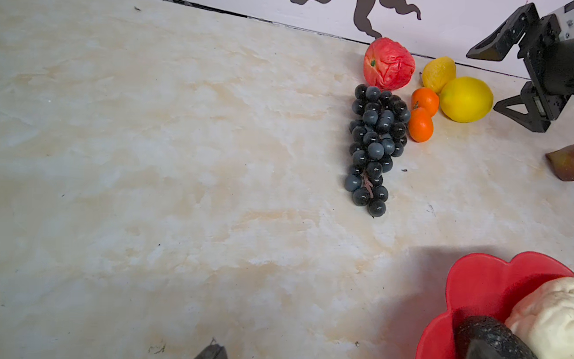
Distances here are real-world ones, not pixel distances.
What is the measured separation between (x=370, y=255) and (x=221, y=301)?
0.137m

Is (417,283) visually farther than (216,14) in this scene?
No

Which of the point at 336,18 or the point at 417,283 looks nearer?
the point at 417,283

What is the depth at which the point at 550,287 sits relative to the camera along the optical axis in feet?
0.697

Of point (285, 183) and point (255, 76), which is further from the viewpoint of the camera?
point (255, 76)

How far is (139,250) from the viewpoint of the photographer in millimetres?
255

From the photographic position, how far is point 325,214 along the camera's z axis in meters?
0.298

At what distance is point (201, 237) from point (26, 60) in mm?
268

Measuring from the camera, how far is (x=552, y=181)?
389 millimetres

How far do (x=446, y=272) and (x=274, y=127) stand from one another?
0.245 meters

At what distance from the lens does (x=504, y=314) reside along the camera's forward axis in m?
0.234

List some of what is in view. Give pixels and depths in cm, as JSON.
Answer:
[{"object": "brown pear", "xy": [569, 162], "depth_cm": 37.4}]

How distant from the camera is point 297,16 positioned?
1.802 feet

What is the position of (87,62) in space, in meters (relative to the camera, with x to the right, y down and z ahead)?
(-0.214, -0.119, 0.381)

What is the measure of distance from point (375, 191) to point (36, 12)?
17.51 inches

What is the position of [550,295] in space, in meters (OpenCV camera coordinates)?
(0.217, 0.089, 0.205)

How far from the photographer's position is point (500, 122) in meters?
0.463

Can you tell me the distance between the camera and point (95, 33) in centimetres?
41.5
